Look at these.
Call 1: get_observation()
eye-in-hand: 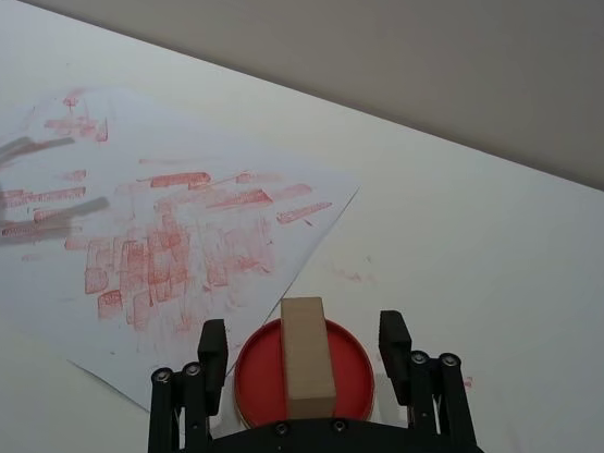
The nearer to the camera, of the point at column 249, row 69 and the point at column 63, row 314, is the point at column 63, row 314.
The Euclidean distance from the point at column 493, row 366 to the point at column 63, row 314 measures 23 cm.
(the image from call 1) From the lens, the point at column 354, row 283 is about 26 cm away.
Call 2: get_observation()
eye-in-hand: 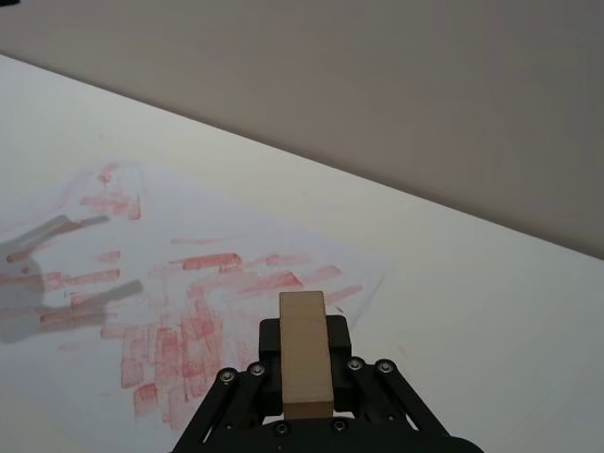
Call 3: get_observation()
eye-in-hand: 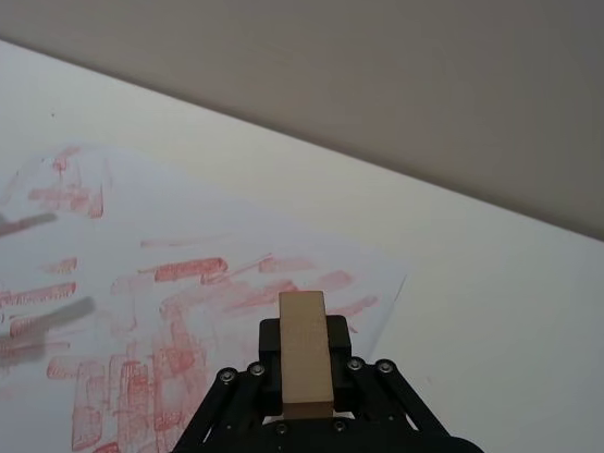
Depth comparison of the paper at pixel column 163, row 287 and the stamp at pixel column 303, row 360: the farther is the paper.
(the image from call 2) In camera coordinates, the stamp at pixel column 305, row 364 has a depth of 14 cm.
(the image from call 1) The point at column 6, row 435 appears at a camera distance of 18 cm.
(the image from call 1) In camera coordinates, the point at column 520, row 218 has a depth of 31 cm.
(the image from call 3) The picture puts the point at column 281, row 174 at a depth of 33 cm.
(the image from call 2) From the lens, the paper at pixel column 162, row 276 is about 30 cm away.
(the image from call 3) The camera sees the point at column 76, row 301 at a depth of 23 cm.
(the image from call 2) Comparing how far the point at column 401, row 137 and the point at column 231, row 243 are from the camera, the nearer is the point at column 231, row 243.
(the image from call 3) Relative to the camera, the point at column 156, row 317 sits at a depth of 23 cm.
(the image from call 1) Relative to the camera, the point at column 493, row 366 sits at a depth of 23 cm.
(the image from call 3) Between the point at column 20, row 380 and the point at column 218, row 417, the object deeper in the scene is the point at column 20, row 380.
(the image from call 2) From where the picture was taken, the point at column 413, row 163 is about 40 cm away.
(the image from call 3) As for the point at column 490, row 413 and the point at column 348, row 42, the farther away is the point at column 348, row 42.
